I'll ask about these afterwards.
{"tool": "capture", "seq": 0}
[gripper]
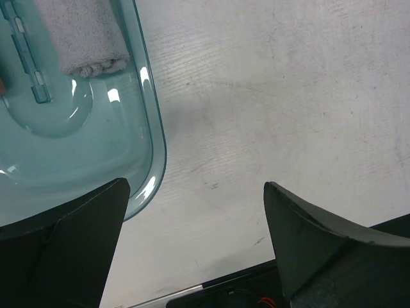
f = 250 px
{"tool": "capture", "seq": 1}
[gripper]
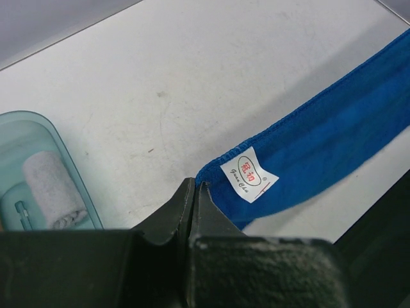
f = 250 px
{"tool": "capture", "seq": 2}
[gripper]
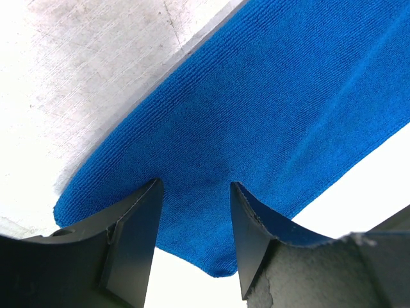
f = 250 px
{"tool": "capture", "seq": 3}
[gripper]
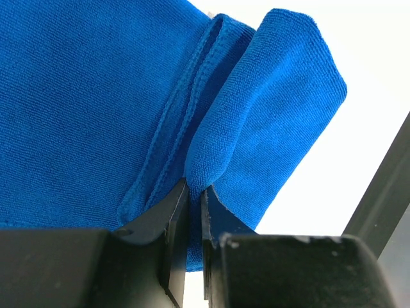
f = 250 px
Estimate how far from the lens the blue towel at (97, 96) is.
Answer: about 13.0 centimetres
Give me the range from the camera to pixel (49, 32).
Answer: about 11.6 centimetres
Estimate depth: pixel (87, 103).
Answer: about 12.9 centimetres
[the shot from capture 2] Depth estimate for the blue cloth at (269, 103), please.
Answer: about 14.1 centimetres
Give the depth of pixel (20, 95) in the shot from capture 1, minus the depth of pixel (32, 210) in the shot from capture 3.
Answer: 38.4 centimetres
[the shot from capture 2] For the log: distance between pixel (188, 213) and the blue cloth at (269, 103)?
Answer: about 8.8 centimetres
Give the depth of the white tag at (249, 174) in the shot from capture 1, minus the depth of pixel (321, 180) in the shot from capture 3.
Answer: -10.5 centimetres
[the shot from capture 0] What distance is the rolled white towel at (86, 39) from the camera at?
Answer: about 22.0 centimetres
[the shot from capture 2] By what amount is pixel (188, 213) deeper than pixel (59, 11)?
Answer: about 8.0 centimetres
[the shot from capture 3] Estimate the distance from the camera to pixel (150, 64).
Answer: about 13.7 centimetres
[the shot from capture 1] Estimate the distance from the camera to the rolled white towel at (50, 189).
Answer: about 40.6 centimetres
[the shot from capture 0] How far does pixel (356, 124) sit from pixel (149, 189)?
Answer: about 27.1 centimetres
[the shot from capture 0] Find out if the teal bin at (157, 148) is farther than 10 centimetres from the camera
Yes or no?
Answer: yes
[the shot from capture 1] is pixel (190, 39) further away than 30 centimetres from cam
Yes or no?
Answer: yes
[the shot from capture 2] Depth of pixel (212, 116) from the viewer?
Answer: about 13.3 centimetres
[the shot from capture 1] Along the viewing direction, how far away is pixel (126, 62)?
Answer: about 55.8 centimetres
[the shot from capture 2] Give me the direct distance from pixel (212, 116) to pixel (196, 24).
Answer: about 4.4 centimetres
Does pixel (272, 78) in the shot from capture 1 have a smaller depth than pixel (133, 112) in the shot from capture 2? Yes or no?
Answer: no
